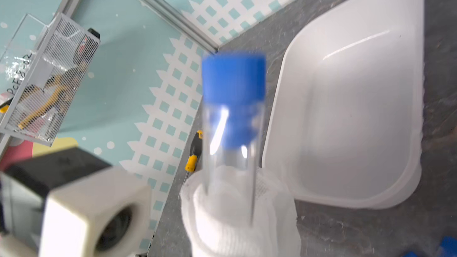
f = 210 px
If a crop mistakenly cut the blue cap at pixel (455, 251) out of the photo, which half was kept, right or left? left
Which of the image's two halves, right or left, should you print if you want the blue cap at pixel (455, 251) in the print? right
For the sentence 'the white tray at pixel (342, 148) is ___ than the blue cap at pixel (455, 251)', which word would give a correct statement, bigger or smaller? bigger
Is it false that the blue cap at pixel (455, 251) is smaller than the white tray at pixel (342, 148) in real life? no
